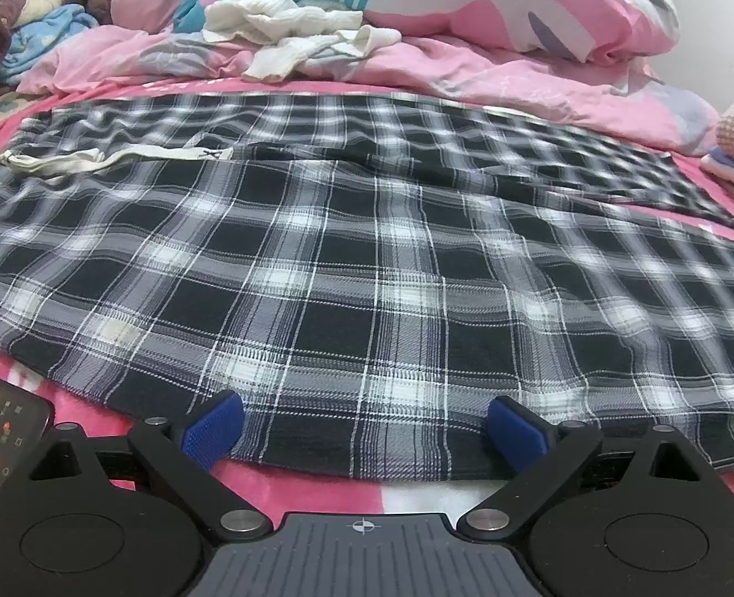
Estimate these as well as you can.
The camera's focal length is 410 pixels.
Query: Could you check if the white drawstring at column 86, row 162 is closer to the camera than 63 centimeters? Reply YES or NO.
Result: YES
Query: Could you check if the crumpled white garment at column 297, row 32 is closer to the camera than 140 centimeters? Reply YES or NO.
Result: YES
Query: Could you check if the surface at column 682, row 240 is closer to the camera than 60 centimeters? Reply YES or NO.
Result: YES
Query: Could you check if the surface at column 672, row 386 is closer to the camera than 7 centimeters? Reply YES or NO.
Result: NO
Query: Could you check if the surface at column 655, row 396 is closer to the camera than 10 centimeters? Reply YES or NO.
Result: NO
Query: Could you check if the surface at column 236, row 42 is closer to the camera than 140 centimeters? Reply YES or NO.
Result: YES
